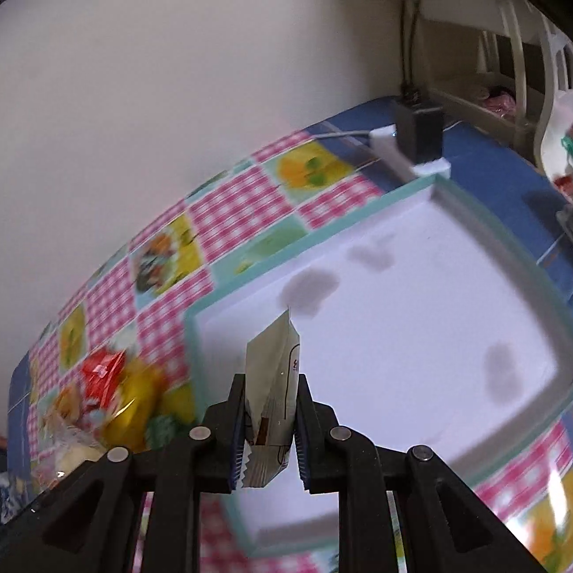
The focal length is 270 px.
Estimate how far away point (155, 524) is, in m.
0.040
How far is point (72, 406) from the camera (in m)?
0.295
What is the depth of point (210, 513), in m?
0.187
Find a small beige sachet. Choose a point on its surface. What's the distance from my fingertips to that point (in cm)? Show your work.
Where the fingertips would meet: at (268, 384), depth ≈ 12.9 cm
Small beige sachet: at (273, 388), depth ≈ 9.0 cm
Forward = object depth − fingertip depth = 9.0 − 12.9 = -3.9 cm
Right of the fingertips ≈ 0.1 cm
Down from the fingertips ≈ -1.0 cm
Total distance = √(forward² + right² + down²) = √((-3.9)² + 0.1² + (-1.0)²) = 4.0 cm
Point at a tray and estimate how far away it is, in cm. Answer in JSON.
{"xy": [394, 309], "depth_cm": 20.0}
